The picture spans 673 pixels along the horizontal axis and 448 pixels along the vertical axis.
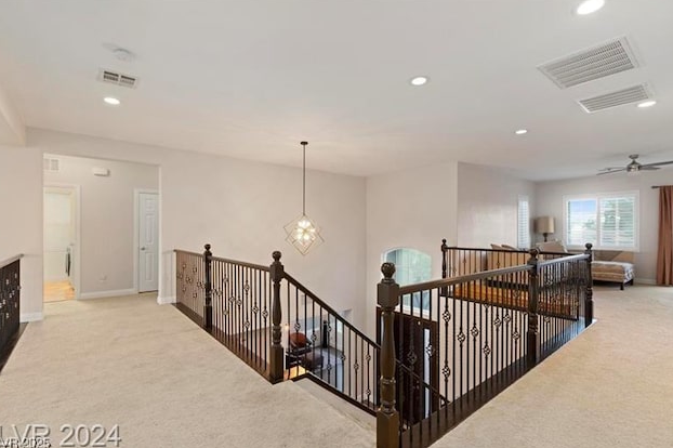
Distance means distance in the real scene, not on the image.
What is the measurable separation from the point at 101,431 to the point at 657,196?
35.5 ft

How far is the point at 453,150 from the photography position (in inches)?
232

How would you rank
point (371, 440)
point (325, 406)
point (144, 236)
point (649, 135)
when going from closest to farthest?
1. point (371, 440)
2. point (325, 406)
3. point (649, 135)
4. point (144, 236)

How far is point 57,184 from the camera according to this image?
6.07 metres

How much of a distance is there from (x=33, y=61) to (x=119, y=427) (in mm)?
2949

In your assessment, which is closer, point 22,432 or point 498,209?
point 22,432

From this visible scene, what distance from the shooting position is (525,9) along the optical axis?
2119 mm

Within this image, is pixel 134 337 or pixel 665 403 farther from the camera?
pixel 134 337

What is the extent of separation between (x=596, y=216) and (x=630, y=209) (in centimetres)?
68

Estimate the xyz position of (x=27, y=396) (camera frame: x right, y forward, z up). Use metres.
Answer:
(-2.41, 2.60, -1.34)

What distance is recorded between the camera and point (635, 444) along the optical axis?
83.1 inches

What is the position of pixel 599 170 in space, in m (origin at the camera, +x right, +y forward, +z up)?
(6.07, 7.70, 1.24)

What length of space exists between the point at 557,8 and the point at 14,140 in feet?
19.2

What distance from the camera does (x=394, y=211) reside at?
7977 millimetres

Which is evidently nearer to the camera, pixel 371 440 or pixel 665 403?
pixel 371 440

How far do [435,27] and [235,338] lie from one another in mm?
3599

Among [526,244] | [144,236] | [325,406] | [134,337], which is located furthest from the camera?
[526,244]

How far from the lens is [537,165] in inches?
279

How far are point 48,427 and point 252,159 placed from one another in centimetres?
510

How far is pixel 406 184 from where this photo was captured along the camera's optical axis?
7.68 m

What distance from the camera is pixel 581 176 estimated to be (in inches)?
343

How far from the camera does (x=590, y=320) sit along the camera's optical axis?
4660 millimetres

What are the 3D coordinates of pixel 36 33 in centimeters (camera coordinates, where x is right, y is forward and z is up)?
(-212, 236, 135)
